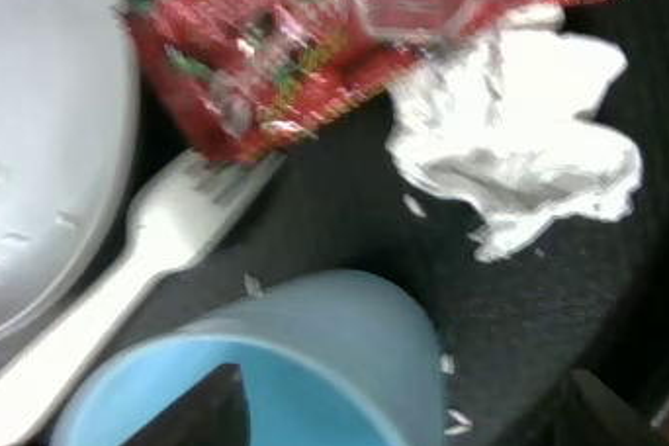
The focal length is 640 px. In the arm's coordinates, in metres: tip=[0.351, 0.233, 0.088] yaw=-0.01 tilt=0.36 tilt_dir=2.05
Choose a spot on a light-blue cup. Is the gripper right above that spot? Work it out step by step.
Light-blue cup: pixel (329, 343)
Spot straight below the gripper: (449, 250)
Offset right in the image ~ -0.016 m
Offset up in the image ~ -0.002 m
Image right, in the arm's axes = (cos(yaw), sin(yaw)) = (cos(-0.01), sin(-0.01)) = (1.000, -0.010)
Image up, in the arm's axes = (-sin(yaw), cos(yaw)) = (0.010, 1.000)
Move = offset right * image right + offset up * image up = -0.016 * (1.000, -0.010) + (-0.002) * (0.010, 1.000) = (-0.016, -0.002) m
New position = tip + move = (0.351, 0.233) + (-0.016, -0.002) = (0.335, 0.231) m
Length of the move = sqrt((-0.016)**2 + (-0.002)**2) = 0.016 m
Lined up (within 0.02 m)? 0.016 < 0.02, so yes
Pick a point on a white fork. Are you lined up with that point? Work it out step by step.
White fork: pixel (194, 198)
Spot straight below the gripper: (449, 250)
Offset right in the image ~ -0.077 m
Offset up in the image ~ 0.013 m
Image right, in the arm's axes = (cos(yaw), sin(yaw)) = (cos(-0.01), sin(-0.01)) = (1.000, -0.010)
Image up, in the arm's axes = (-sin(yaw), cos(yaw)) = (0.010, 1.000)
Move = offset right * image right + offset up * image up = -0.077 * (1.000, -0.010) + 0.013 * (0.010, 1.000) = (-0.077, 0.014) m
New position = tip + move = (0.351, 0.233) + (-0.077, 0.014) = (0.274, 0.247) m
Length of the move = sqrt((-0.077)**2 + 0.014**2) = 0.078 m
Lined up (within 0.02 m)? 0.078 >= 0.02, so no
